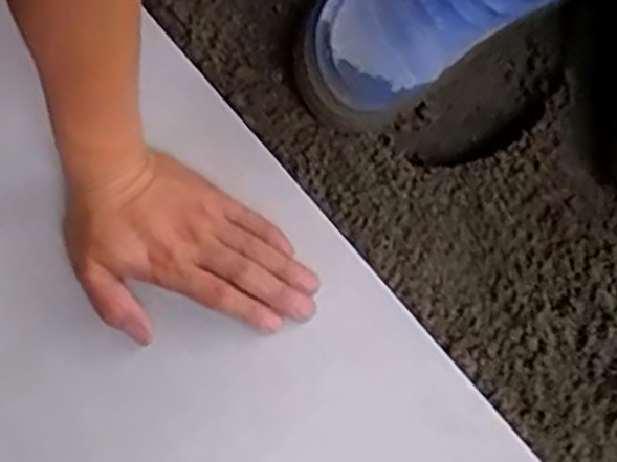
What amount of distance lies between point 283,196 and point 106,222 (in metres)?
0.128

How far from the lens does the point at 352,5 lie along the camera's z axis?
0.591m

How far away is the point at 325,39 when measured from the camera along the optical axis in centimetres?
59.1

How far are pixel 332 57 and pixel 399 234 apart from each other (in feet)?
0.447

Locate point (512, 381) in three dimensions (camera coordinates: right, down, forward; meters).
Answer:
(0.139, 0.103, 0.563)

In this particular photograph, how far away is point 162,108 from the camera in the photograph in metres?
0.622

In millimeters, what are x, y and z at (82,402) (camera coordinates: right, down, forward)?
(-147, 112, 560)

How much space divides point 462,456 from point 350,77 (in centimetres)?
27.0

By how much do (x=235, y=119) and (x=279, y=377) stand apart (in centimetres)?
19.8

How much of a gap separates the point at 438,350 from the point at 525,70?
0.243m

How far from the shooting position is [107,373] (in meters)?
0.565

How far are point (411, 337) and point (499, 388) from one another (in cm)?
6.8

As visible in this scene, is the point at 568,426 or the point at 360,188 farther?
the point at 360,188

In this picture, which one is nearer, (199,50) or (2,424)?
(2,424)

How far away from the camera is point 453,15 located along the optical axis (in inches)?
22.44

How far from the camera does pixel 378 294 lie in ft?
1.897

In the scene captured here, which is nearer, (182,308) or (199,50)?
(182,308)

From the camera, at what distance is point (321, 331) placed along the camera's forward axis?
1.872ft

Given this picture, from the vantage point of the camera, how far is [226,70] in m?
0.647

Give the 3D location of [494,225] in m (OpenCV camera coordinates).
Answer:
(0.137, -0.004, 0.600)

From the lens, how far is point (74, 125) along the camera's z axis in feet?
1.656
